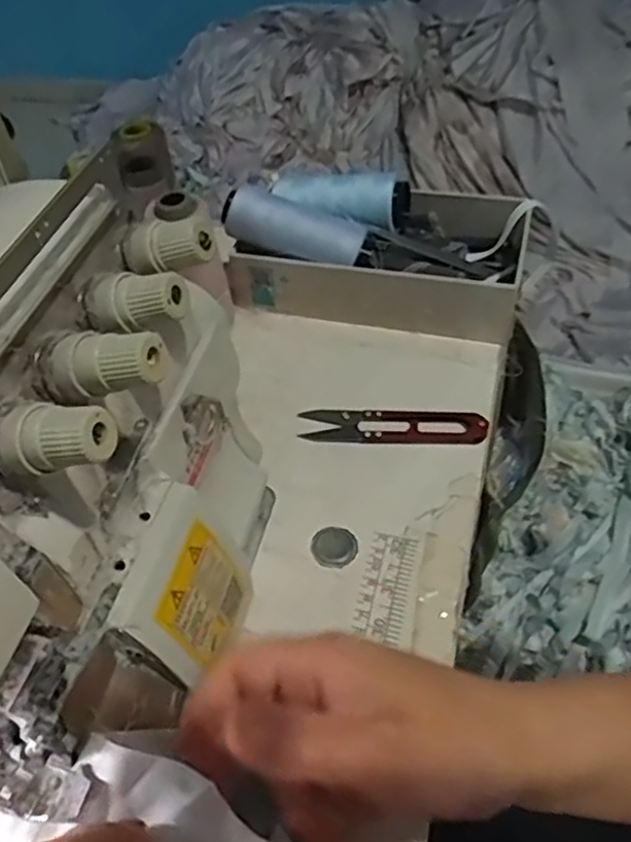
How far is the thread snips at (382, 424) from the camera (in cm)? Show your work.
Edge pixels: (299, 417), (488, 421)
True size ~ 12.3 cm
Size in the image = sqrt((488 - 299)**2 + (421 - 417)**2) = 189 px
Focal length ~ 700 px
Depth = focal length * true size / size in the image = 700 * 12.3 / 189 = 45.6 cm
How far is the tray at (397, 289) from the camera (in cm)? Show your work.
Edge pixels: (230, 256), (519, 297)
True size ~ 22.5 cm
Size in the image = sqrt((519 - 230)**2 + (297 - 256)**2) = 292 px
Depth = focal length * true size / size in the image = 700 * 22.5 / 292 = 53.9 cm
